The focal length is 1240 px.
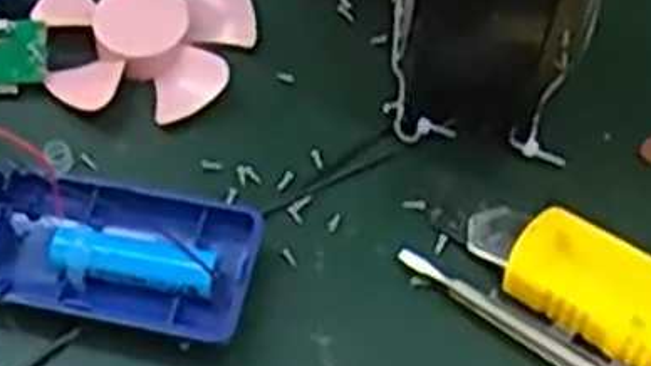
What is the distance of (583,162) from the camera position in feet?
1.294

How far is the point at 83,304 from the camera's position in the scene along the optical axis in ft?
1.152

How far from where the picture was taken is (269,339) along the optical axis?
1.190 ft

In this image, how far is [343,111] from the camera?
40.1 cm

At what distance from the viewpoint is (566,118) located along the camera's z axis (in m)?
0.402

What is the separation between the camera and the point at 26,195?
375 millimetres

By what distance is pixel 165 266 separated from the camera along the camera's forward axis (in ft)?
1.174

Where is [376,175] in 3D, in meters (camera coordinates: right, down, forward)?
(0.016, -0.002, 0.391)

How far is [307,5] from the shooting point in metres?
0.425

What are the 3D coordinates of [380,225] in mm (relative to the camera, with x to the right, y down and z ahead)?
(16, 13, 382)

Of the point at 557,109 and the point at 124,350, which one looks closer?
the point at 124,350

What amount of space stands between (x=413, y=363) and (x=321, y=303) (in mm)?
33

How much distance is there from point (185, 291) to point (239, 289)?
0.016m

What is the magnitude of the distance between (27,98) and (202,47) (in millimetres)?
59

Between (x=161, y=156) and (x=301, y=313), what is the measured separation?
6.9 cm

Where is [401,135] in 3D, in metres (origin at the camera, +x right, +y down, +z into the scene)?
(0.024, -0.015, 0.395)

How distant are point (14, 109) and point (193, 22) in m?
0.065

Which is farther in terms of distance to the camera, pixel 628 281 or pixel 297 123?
pixel 297 123

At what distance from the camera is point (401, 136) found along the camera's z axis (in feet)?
1.297

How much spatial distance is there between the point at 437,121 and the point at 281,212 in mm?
58

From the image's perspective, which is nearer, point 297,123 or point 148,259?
point 148,259
